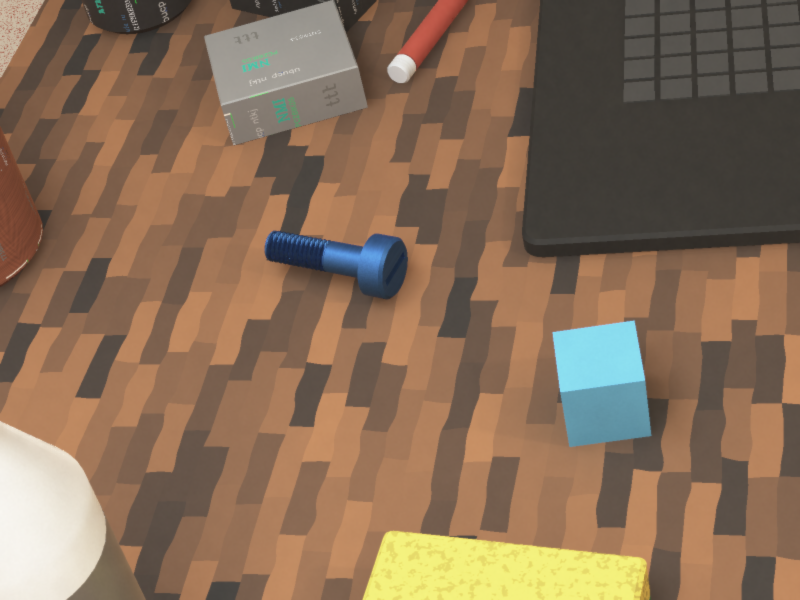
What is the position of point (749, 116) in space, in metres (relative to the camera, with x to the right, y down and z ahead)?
(0.175, -0.092, 0.843)

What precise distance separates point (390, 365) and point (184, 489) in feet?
0.364

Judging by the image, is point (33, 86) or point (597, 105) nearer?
point (597, 105)

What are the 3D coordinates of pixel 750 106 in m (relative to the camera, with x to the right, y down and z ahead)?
(0.177, -0.098, 0.848)

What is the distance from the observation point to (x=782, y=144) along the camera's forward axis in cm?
82.3

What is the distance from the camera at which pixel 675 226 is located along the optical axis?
0.795 metres

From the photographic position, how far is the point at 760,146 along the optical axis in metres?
0.825

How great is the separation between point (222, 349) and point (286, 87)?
169 mm

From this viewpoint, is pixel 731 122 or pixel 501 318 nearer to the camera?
pixel 501 318

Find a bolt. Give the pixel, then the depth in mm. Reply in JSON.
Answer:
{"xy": [346, 259], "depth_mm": 806}

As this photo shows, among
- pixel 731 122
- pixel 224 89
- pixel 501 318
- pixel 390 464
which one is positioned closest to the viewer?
pixel 390 464

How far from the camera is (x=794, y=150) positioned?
32.23 inches

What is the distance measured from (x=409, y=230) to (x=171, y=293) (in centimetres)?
12.4

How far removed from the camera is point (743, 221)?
31.08 inches

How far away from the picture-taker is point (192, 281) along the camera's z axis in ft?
2.779

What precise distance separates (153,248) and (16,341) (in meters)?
0.086

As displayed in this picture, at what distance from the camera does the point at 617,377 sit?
702 mm

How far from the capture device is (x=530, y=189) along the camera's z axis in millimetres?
833

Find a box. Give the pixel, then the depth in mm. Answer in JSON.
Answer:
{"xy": [285, 72], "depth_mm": 911}
